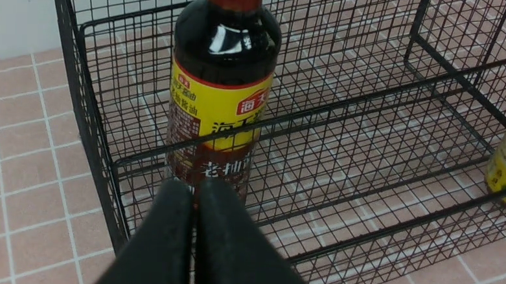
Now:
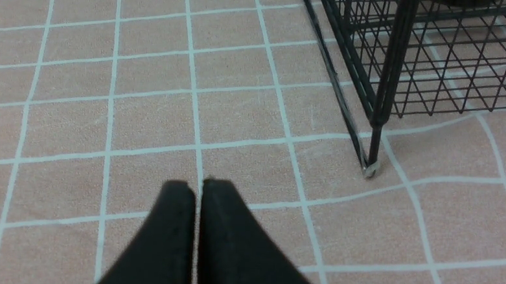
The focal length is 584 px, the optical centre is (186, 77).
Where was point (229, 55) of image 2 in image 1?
[45, 276]
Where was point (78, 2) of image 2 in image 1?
out of view
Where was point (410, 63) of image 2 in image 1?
hidden
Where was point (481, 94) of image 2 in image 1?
out of view
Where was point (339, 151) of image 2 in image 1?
out of view
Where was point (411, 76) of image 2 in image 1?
hidden
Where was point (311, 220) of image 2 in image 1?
out of view
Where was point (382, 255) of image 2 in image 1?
out of view
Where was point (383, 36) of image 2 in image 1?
hidden
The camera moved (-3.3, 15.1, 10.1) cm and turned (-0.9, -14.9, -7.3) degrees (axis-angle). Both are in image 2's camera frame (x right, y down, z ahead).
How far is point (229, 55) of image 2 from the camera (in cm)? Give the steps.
In image 1: (45, 276)
Lens distortion: small
Corrected for the turn = (45, 276) rotated by (0.9, 14.9, 7.3) degrees = (177, 250)
Disparity in y = 250 - 55 = 195 px
Pixels from centre = 250 - 77 = 173 px
Depth = (focal length * move down - pixels from centre * move ahead) / disparity = (584 * 15.1 - 173 * 10.1) / 195 = (8818.4 - 1747.3) / 195 = 7071.1 / 195 = 36.3 cm
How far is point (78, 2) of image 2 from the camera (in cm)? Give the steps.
In image 1: out of view, so can't triangulate
Depth by eye ~ 41.6 cm
